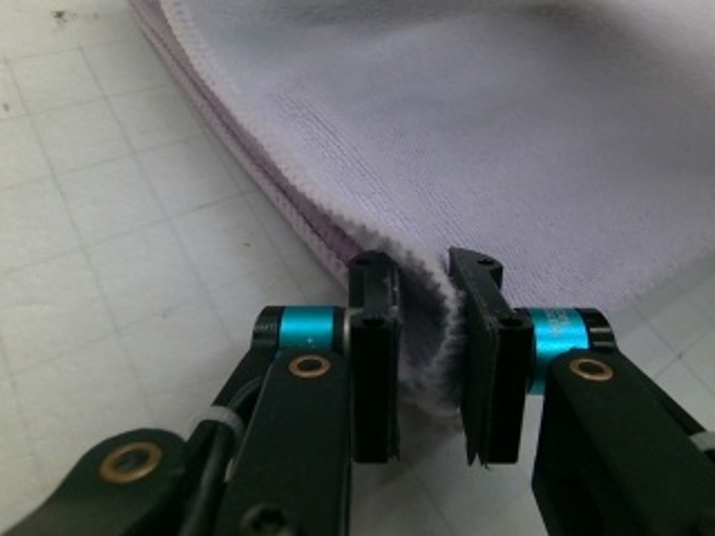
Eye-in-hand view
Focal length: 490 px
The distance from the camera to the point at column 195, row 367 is 104 millimeters.
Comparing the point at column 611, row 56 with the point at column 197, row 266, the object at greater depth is the point at column 611, row 56.
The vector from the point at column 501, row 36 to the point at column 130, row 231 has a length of 156 millimeters.
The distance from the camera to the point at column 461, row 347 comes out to 87 millimeters.
